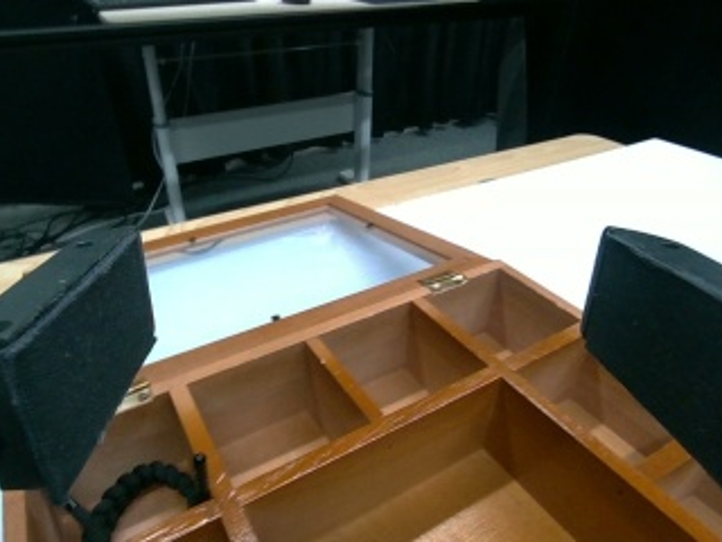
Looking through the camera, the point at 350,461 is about 0.187 m away.
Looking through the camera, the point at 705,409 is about 0.078 m away.
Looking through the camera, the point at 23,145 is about 1.661 m away.
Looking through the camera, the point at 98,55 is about 1.489 m away.
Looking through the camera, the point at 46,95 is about 1.561 m away.
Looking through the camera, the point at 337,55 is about 2.182 m away.
